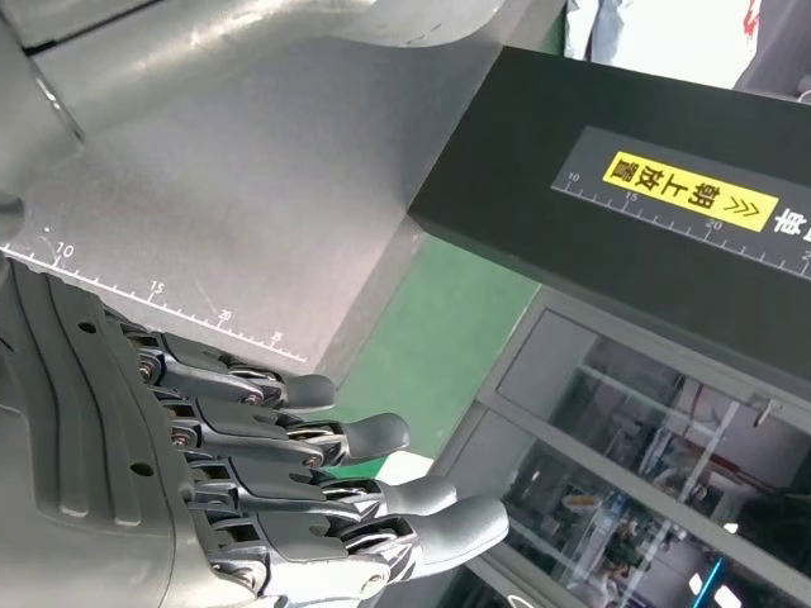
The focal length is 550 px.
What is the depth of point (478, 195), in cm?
35.5
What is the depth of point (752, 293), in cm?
26.5
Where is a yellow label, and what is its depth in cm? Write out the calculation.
Location: (710, 196)
Endpoints: (611, 166), (770, 216)
Apparent size = √((770 - 611)² + (216 - 166)²) = 167 px
Physical size ≈ 8.4 cm
Distance from the camera = focal length × physical size / apparent size = 550 × 8.4 / 167 = 27.7 cm
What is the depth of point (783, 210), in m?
0.27
